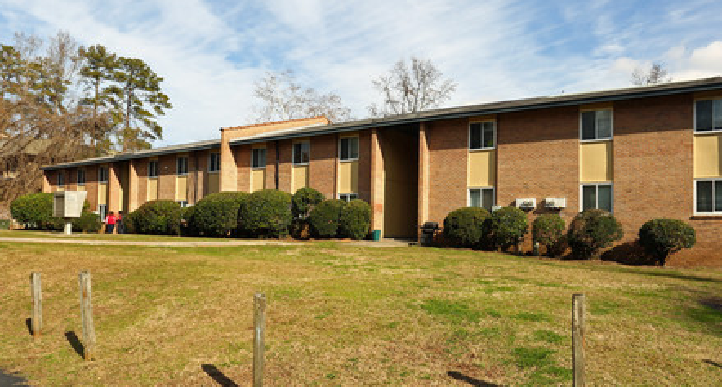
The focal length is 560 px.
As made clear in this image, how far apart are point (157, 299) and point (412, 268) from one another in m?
6.21

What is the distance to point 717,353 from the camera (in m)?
7.67

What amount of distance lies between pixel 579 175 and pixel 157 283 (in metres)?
15.0

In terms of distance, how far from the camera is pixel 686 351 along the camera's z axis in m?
7.73

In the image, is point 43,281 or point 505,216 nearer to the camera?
point 43,281

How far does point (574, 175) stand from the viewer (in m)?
20.7

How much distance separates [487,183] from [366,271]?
35.7 feet

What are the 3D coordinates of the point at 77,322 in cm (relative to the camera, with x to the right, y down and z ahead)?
(-530, 242, 1152)

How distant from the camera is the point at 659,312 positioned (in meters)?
9.88

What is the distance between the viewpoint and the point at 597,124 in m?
20.4

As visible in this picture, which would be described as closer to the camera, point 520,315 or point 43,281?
point 520,315

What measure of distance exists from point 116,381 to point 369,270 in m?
7.10

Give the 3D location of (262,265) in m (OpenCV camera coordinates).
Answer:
(-2.48, 1.82, 14.95)

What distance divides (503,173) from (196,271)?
1338 centimetres

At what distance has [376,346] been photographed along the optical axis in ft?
27.9

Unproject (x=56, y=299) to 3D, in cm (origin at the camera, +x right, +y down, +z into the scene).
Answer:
(-637, 222, 1291)

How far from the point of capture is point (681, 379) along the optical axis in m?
6.78

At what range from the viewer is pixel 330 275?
1359 centimetres

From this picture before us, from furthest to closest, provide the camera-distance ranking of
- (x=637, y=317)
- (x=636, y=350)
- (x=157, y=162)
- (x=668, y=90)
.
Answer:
1. (x=157, y=162)
2. (x=668, y=90)
3. (x=637, y=317)
4. (x=636, y=350)

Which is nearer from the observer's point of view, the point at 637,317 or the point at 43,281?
the point at 637,317

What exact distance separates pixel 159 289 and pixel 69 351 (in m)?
2.65

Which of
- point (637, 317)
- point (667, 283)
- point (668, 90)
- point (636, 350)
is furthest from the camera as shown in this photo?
point (668, 90)

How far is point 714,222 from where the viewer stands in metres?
17.4
